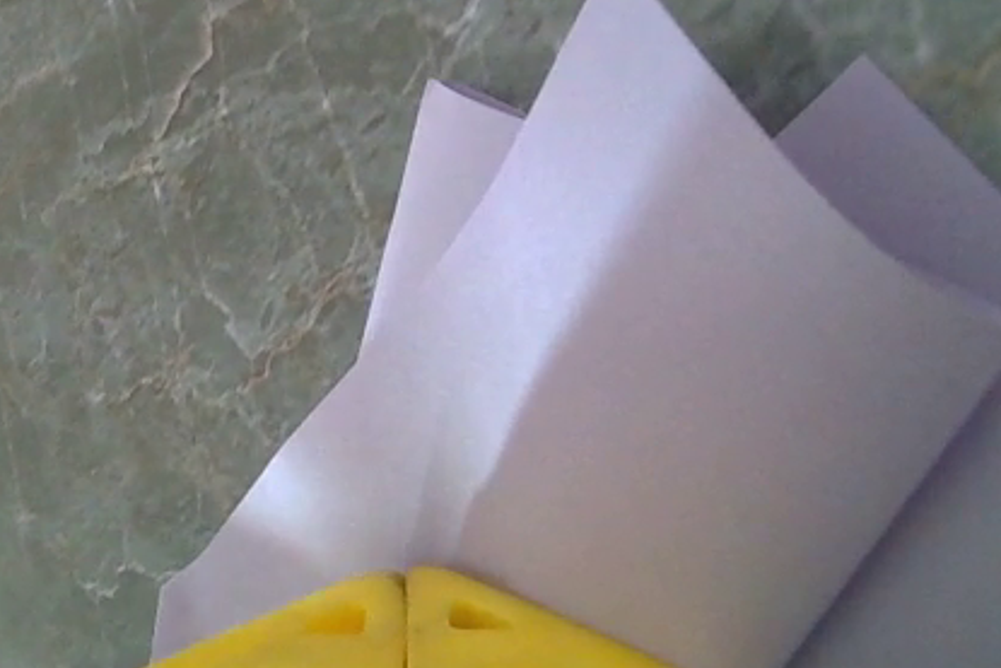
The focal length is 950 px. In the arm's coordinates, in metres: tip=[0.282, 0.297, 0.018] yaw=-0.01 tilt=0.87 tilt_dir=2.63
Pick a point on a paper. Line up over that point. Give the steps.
Paper: at (693, 418)
Going straight down, the gripper lands at: (437, 610)
Offset right in the picture ≈ 0.030 m
Offset up in the picture ≈ 0.025 m
Picture right, in the arm's axes = (cos(yaw), sin(yaw)) = (cos(-0.01), sin(-0.01)) = (1.000, -0.010)
Picture up, in the arm's axes = (-sin(yaw), cos(yaw)) = (0.010, 1.000)
Move = offset right × picture right + offset up × picture up = 0.030 × (1.000, -0.010) + 0.025 × (0.010, 1.000) = (0.030, 0.025) m
New position = tip + move = (0.282, 0.297) + (0.030, 0.025) = (0.312, 0.322) m
Distance to move = √(0.030² + 0.025²) = 0.039 m
Lined up before the move (within 0.02 m)? 0.039 ≥ 0.02, so no
